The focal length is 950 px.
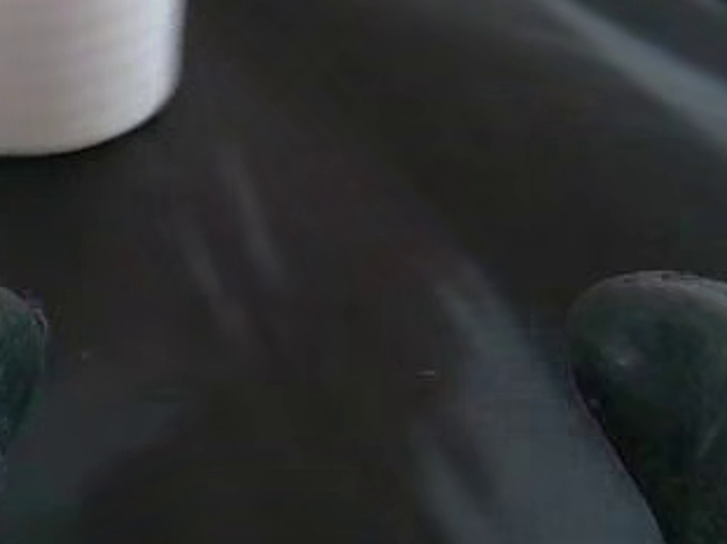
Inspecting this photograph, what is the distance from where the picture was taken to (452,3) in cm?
22.2

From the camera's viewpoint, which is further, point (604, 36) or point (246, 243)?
point (604, 36)

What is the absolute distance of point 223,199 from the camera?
6.52 inches

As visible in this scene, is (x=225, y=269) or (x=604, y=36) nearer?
(x=225, y=269)

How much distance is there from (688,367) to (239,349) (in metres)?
0.073

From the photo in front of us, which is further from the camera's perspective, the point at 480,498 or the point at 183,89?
the point at 183,89

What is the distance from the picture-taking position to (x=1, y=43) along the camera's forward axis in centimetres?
14.7

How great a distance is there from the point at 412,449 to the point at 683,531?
56 mm

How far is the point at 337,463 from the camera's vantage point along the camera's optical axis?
0.130m

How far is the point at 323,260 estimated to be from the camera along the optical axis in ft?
0.522

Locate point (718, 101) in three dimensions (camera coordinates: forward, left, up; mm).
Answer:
(209, -74, 36)

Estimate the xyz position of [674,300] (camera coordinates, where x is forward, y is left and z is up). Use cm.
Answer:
(9.3, -2.8, -0.2)

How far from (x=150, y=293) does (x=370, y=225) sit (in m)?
0.042

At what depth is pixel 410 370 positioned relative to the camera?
0.145 m

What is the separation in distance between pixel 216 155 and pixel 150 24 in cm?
2.7

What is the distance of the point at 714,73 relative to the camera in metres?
0.218

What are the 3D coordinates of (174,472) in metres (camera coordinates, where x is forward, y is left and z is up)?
(0.122, 0.025, -0.026)

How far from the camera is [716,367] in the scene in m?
0.083

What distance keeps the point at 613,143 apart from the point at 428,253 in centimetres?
5.1

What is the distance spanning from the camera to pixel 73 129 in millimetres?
164

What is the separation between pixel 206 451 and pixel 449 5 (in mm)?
134
